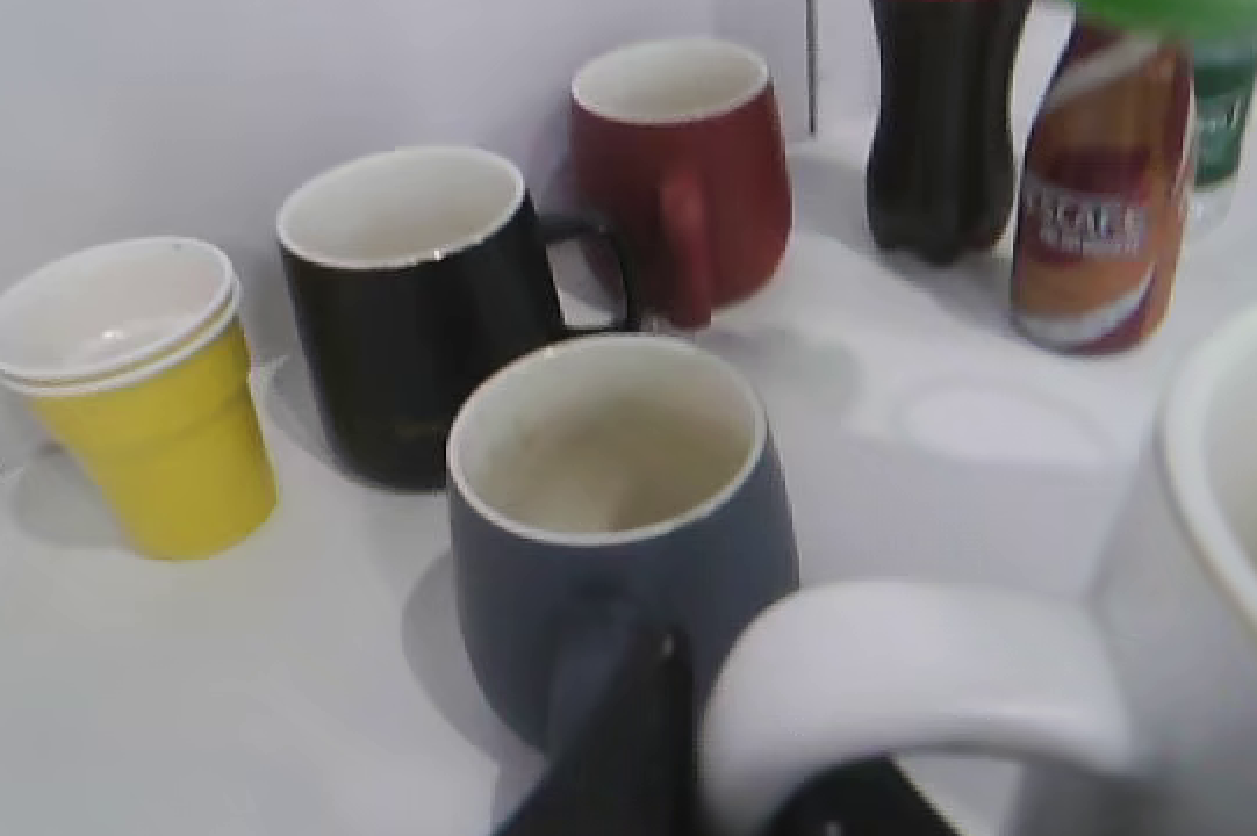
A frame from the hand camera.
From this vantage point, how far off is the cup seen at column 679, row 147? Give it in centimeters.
41.4 cm.
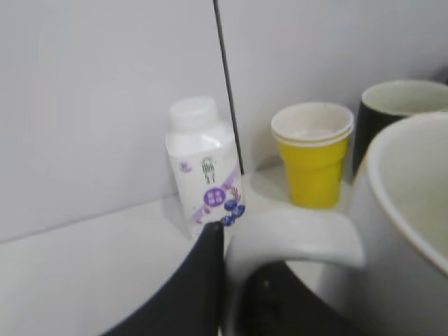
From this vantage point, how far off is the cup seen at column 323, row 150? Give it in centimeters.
28.9 cm.
